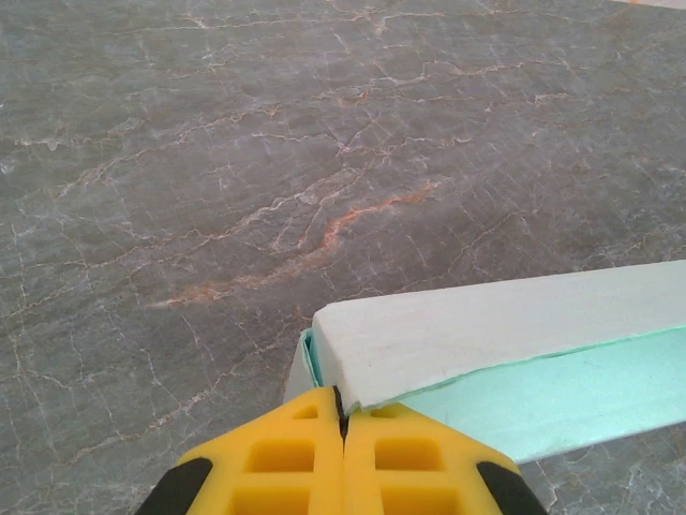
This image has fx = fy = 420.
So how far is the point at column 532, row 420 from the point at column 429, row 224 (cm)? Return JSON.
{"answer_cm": 16.4}
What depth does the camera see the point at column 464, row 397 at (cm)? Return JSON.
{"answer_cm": 9.9}
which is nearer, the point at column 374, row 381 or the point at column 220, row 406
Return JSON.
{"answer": "point at column 374, row 381"}
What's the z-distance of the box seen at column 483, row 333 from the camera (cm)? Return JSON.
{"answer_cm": 9.8}
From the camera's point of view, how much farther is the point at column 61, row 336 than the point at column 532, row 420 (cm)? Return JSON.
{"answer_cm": 8.7}
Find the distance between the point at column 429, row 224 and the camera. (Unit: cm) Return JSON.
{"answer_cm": 25.4}
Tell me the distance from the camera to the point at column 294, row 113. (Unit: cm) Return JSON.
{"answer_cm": 27.6}
